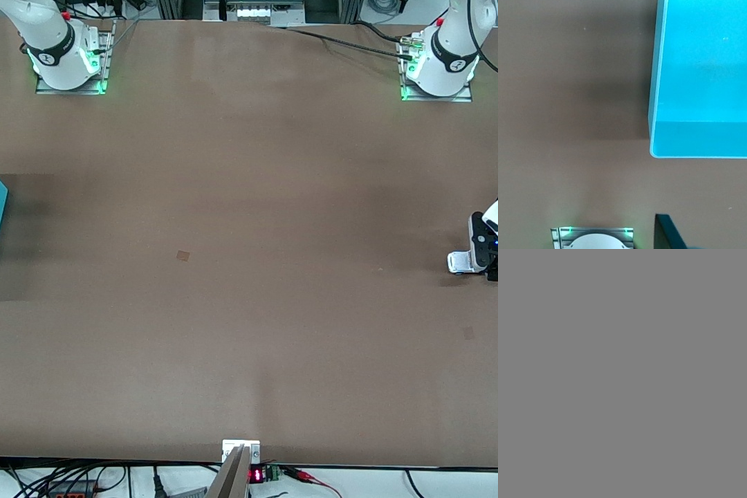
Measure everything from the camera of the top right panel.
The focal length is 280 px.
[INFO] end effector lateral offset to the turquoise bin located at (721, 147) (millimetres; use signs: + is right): +219
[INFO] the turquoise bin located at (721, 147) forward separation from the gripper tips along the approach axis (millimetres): 281
